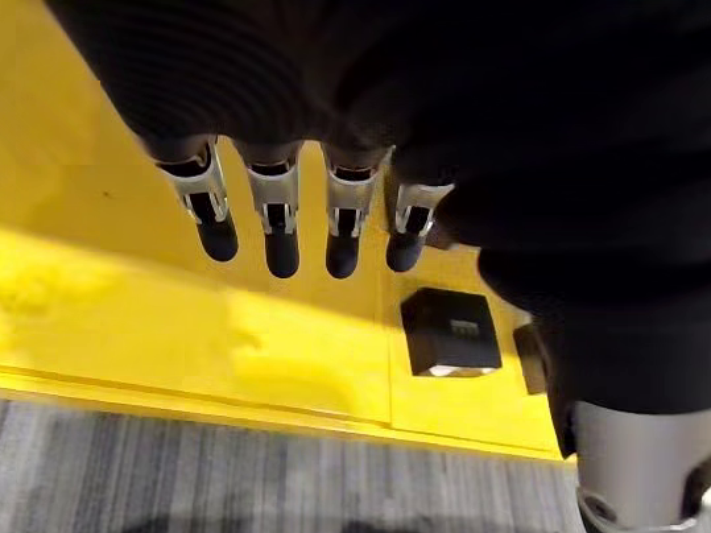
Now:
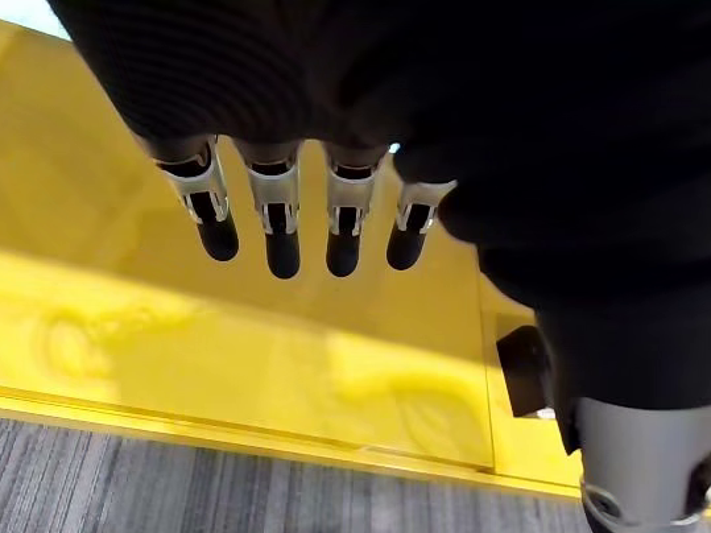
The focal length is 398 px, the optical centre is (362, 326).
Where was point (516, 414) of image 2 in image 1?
[415, 372]
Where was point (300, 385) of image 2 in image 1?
[196, 345]
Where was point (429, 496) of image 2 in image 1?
[343, 455]
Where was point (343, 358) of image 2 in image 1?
[245, 318]
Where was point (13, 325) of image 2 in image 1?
out of view
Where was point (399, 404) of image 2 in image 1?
[301, 364]
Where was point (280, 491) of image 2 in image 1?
[190, 457]
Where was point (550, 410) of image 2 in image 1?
[449, 370]
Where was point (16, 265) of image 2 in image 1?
out of view
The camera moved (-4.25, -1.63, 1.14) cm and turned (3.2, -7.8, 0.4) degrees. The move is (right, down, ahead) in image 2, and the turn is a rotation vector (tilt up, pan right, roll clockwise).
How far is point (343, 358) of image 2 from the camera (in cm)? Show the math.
Same point in image 1: (245, 318)
Lens distortion: small
With the camera's turn undone = (245, 318) rotated by (-3.2, 7.8, -0.4) degrees = (302, 341)
Parallax in x = 302 - 343 = -41 px
Pixels from centre = 302 - 362 = -60 px
Depth = (focal length * move right - pixels from centre * move ahead) / parallax = (398 * (-4.25) - (-60) * 1.14) / (-41) = (-1691.5 - (-68.4)) / (-41) = -1623.1 / (-41) = 39.6 cm
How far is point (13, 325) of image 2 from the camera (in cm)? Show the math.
Same point in image 1: out of view, so can't triangulate
Depth: about 31.5 cm
